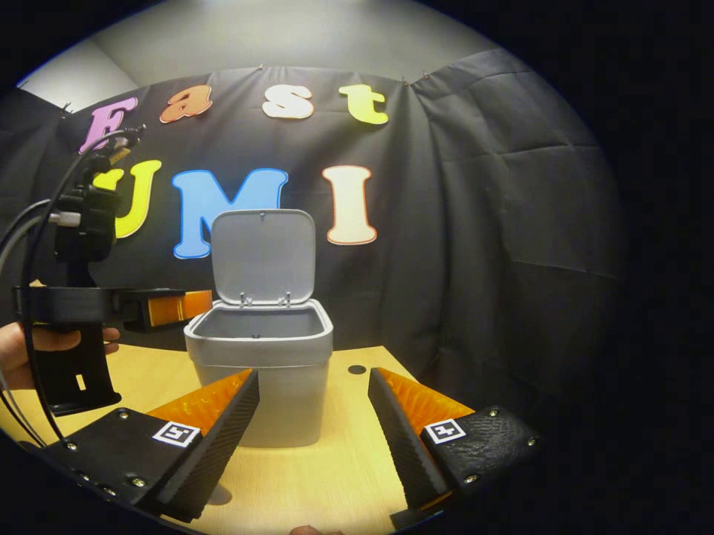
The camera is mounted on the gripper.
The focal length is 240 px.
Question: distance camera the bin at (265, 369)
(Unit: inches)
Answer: 9.8 inches

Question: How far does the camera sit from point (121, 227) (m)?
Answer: 0.444 meters

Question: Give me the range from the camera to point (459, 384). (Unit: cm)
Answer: 72.4 centimeters

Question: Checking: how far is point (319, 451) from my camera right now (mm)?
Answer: 299 millimeters

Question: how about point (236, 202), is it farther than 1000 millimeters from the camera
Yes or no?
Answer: no

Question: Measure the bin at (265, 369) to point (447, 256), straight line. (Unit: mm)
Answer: 746 millimeters

